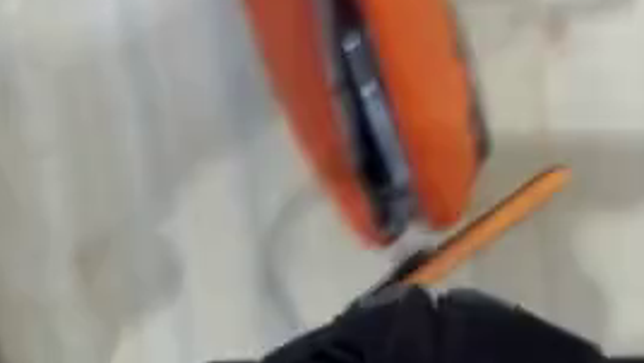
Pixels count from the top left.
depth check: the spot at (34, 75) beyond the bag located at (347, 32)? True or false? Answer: True
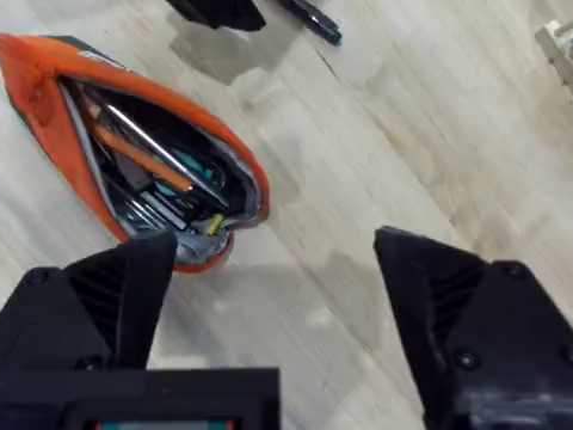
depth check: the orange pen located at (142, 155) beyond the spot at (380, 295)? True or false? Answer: False
